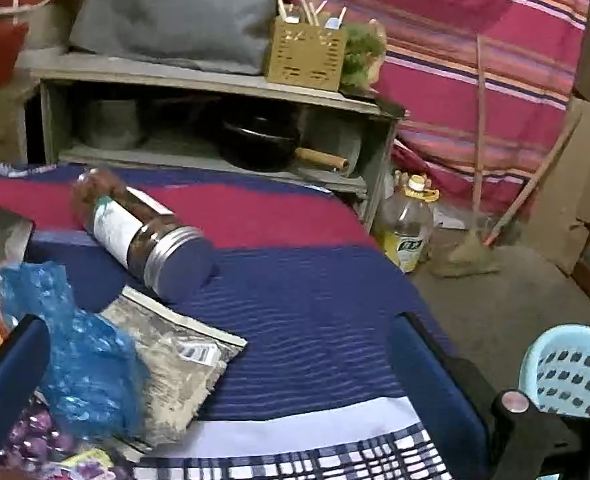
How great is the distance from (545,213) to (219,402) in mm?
1760

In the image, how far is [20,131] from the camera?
0.588 m

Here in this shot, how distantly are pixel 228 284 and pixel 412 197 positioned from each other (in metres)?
0.916

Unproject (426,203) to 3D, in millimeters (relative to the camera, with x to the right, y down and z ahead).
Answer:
(388, -99, 1160)

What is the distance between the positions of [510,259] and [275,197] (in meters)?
1.442

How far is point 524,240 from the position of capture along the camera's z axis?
164.6cm

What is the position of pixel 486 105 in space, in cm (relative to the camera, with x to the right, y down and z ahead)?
(70.8, -45.1, 130.1)

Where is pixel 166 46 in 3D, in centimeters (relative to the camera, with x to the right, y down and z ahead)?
(-26.2, -41.0, 76.6)

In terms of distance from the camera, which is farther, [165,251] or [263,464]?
[165,251]

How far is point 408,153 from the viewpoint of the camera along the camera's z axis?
132.9 cm

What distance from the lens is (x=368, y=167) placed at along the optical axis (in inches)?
35.66

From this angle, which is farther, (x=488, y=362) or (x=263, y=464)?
(x=488, y=362)

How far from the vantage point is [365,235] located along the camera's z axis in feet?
1.413

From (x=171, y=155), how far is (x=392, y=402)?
76.5 cm

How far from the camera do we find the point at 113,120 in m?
0.809

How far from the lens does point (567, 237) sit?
1505 millimetres

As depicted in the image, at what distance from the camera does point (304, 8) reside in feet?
2.335

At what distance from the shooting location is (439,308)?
1.199m

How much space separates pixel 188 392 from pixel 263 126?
0.726 meters

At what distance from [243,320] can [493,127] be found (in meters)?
1.381

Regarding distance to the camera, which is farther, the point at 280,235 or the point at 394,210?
the point at 394,210

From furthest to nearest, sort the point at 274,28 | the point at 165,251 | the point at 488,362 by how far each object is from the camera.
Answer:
the point at 488,362, the point at 274,28, the point at 165,251

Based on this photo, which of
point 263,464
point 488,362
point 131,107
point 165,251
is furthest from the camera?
point 488,362
